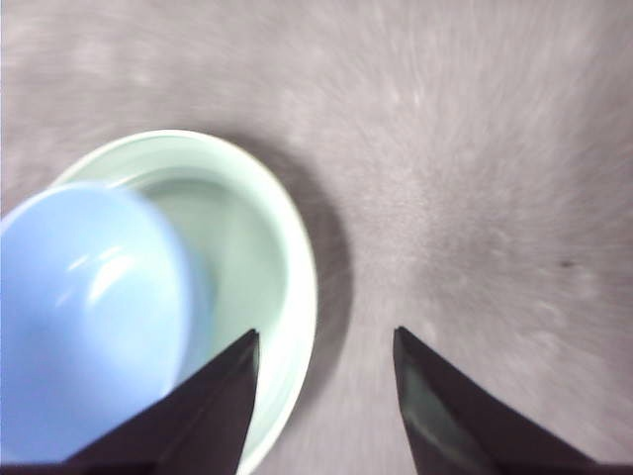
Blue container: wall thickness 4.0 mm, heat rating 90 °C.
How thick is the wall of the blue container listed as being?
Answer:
The wall thickness is listed as 4.0 mm.
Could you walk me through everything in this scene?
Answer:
A shiny blue cup or bowl and a pale green plate sit at the left, on a mottled grey-brown surface. Two dark gripper fingers reach in from the bottom edge. The rest of the surface looks mostly bare, with some soft reflections of light.
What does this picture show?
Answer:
It is a close-up view from a gripper of some simple round dishware on a plain surface.
The plate near <282, 257> and the point at <399, 331>: which of them is farther from the lens?
Answer:
the plate near <282, 257>
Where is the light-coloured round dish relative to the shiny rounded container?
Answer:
Underneath it
